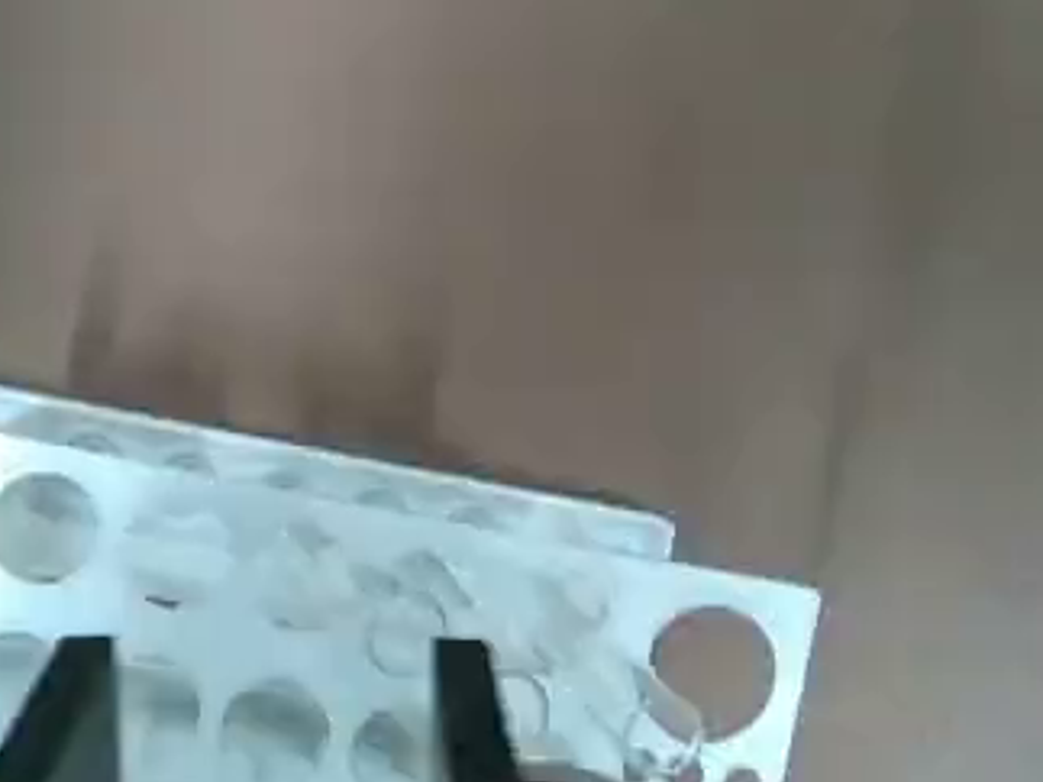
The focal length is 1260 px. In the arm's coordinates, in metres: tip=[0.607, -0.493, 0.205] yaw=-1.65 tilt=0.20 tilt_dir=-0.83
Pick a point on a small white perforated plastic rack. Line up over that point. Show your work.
Small white perforated plastic rack: pixel (276, 605)
Spot straight below the gripper: (244, 542)
Offset right in the image ≈ 0.007 m
Offset up in the image ≈ -0.013 m
Image right, in the arm's axes = (cos(yaw), sin(yaw)) = (cos(-1.65), sin(-1.65)) = (-0.079, -0.997)
Image up, in the arm's axes = (-sin(yaw), cos(yaw)) = (0.997, -0.079)
Move = offset right × image right + offset up × image up = 0.007 × (-0.079, -0.997) + (-0.013) × (0.997, -0.079) = (-0.014, -0.006) m
Target = tip + move = (0.607, -0.493) + (-0.014, -0.006) = (0.593, -0.499) m
Distance to move = √((-0.014)² + (-0.006)²) = 0.015 m
Already lined up (within 0.02 m)? 0.015 < 0.02, so yes
